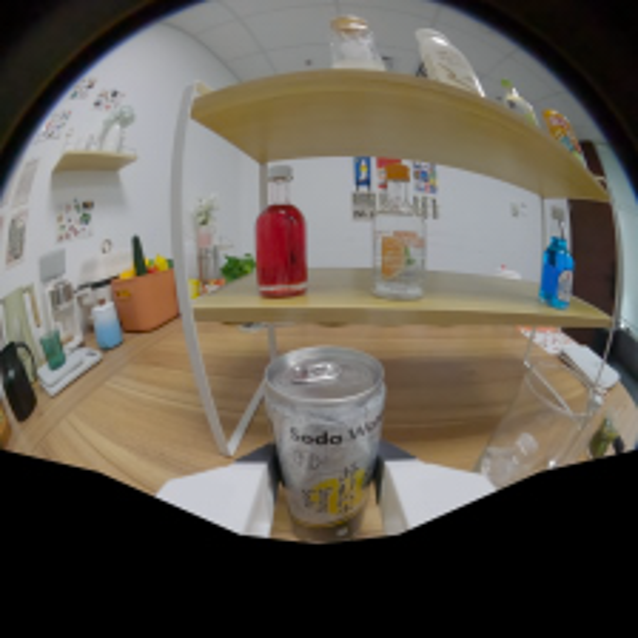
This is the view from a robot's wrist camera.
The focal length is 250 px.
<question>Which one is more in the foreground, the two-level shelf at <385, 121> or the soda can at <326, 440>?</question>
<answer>the soda can</answer>
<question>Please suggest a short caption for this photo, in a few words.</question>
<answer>Gripper holding a can before shelved bottles</answer>
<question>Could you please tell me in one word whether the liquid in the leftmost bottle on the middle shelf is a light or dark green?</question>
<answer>Red</answer>
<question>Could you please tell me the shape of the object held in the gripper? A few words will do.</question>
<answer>A short, upright cylinder</answer>
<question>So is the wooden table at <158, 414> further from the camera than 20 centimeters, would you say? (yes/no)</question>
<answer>yes</answer>
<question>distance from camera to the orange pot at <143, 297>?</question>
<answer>about 51.0 centimeters</answer>
